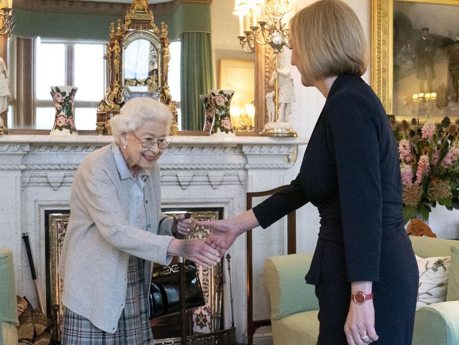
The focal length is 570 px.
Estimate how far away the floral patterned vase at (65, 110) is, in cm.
372.1
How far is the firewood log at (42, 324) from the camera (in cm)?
363.9
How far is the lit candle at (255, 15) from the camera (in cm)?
396.5
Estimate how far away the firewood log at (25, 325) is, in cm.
355.1
